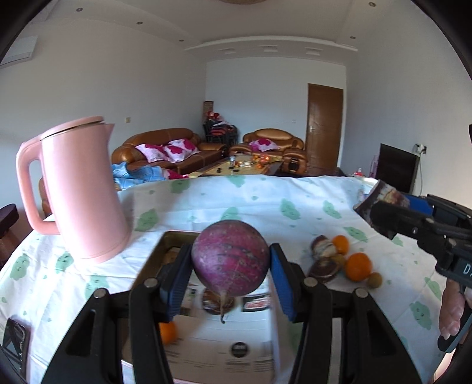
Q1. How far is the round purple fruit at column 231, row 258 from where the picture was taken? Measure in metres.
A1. 0.092 metres.

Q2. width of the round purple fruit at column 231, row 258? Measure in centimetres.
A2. 4.5 centimetres.

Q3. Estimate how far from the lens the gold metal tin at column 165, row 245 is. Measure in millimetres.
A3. 258 millimetres.

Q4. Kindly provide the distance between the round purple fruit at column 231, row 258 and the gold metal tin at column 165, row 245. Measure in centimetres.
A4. 19.7 centimetres.

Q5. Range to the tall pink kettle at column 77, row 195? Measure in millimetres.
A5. 191 millimetres.

